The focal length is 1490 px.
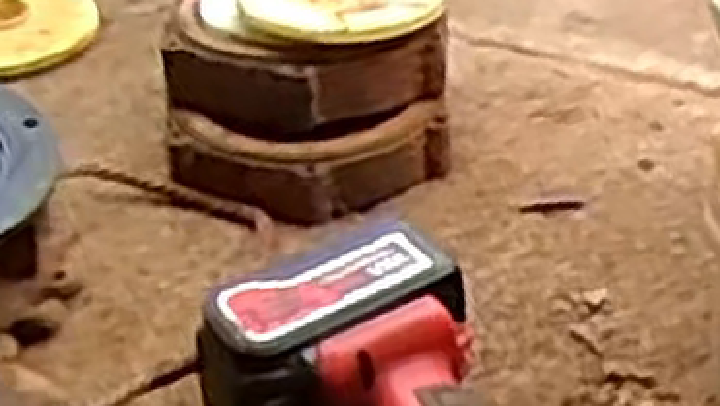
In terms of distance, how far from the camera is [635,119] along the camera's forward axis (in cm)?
81.8

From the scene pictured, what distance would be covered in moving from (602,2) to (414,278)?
1.328 feet

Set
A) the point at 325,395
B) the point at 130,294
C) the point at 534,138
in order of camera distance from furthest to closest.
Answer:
the point at 534,138, the point at 130,294, the point at 325,395

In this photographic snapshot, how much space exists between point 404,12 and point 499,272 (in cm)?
14.3

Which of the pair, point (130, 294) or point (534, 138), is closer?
point (130, 294)

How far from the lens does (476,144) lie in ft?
2.619

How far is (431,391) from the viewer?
57.2 cm

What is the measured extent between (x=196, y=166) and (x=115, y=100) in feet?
0.390

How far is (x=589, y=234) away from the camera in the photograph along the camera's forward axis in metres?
0.731

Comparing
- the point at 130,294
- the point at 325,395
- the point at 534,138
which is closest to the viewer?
the point at 325,395

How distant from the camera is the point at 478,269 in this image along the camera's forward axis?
710 mm

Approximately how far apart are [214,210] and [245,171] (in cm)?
3.1

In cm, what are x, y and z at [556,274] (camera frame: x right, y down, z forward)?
(9.3, 3.4, 70.5)

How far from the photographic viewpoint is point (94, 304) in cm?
70.3

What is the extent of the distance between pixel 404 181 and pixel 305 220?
0.058m

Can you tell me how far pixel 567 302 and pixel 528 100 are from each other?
184 mm

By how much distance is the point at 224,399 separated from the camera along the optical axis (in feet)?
1.936

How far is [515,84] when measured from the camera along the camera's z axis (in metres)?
0.855

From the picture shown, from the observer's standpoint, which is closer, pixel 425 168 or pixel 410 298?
pixel 410 298

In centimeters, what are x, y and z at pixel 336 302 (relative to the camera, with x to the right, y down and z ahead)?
(-0.9, 3.9, 58.3)

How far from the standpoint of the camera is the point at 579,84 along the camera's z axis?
84.7cm

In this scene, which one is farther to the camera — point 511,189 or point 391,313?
point 511,189

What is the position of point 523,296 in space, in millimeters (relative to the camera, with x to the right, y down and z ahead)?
(76, 43, 692)
